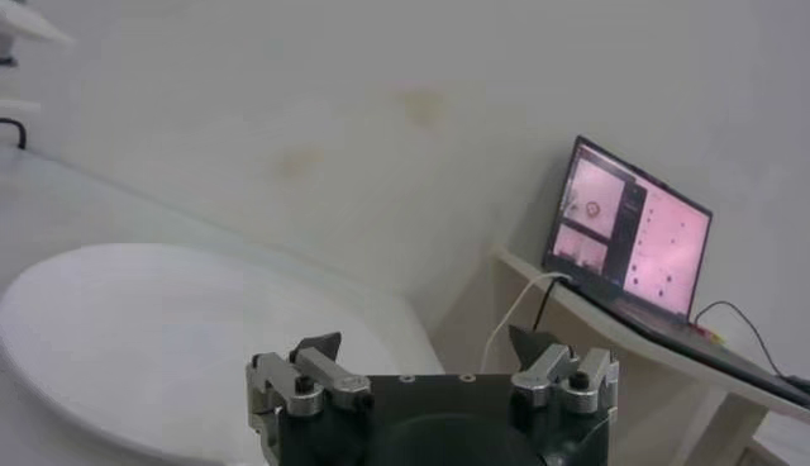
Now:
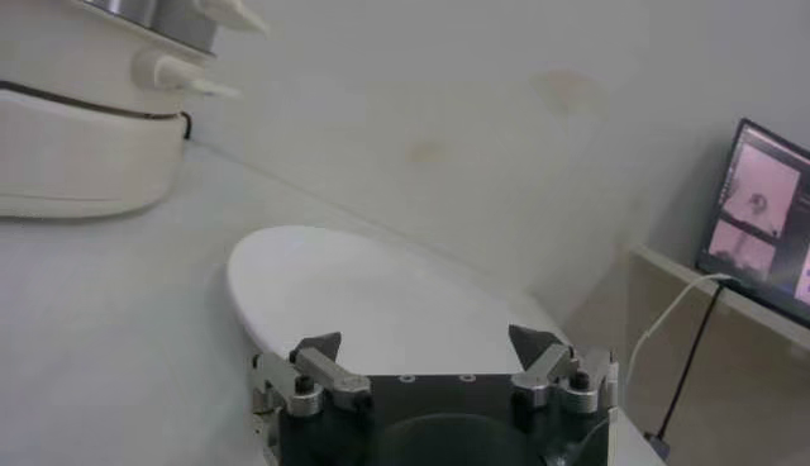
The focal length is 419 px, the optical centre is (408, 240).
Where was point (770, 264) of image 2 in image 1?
[603, 261]
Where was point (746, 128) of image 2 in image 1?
[581, 144]
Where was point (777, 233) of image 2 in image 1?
[608, 234]
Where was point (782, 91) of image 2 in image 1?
[608, 113]
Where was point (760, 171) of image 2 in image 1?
[593, 181]
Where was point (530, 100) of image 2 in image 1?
[393, 115]
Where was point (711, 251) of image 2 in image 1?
[555, 252]
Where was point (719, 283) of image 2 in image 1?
[553, 280]
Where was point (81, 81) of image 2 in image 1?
out of view
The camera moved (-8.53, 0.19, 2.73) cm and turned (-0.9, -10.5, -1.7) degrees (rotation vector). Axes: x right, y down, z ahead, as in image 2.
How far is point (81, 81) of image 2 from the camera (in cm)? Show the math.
In image 1: out of view, so can't triangulate
Depth ≈ 25.7 cm
